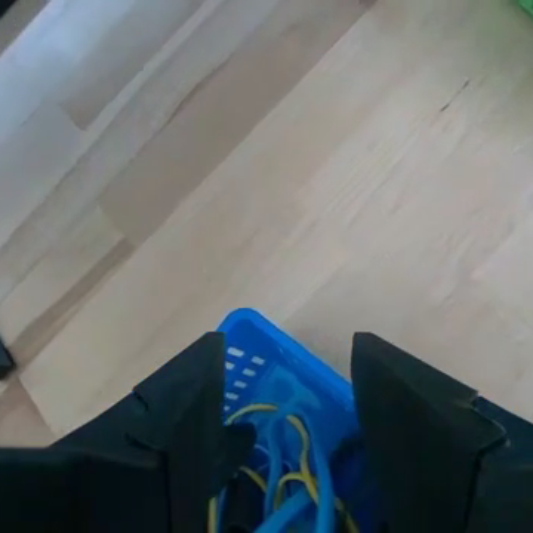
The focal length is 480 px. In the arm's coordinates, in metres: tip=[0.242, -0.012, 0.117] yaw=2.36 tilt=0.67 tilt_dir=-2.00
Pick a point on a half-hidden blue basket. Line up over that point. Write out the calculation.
Half-hidden blue basket: at (268, 363)
Where the gripper would land: (322, 375)
Gap right in the picture ≈ -0.032 m
Gap up in the picture ≈ 0.009 m
Picture right, in the arm's axes = (cos(yaw), sin(yaw)) = (cos(2.36), sin(2.36)) = (-0.710, 0.704)
Picture up, in the arm's axes = (-sin(yaw), cos(yaw)) = (-0.704, -0.710)
Move = gap right * picture right + gap up * picture up = -0.032 * (-0.710, 0.704) + 0.009 * (-0.704, -0.710) = (0.016, -0.029) m
New position = tip + move = (0.242, -0.012) + (0.016, -0.029) = (0.258, -0.041) m
Length of the move = sqrt(0.016^2 + (-0.029)^2) = 0.033 m
Lined up already (within 0.02 m)? 0.033 >= 0.02, so no
